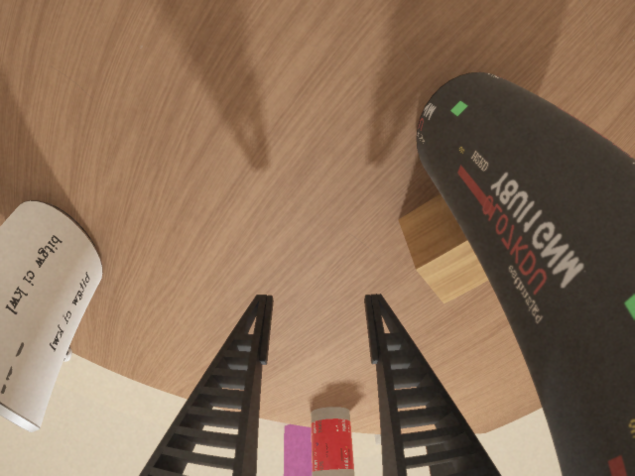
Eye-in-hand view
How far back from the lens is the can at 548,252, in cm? 4.4
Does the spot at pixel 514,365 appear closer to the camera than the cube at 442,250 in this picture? no
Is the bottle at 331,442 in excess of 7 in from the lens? yes
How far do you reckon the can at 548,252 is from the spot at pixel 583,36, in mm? 122
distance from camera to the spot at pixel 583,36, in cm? 7.6
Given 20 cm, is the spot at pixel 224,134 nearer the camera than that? yes
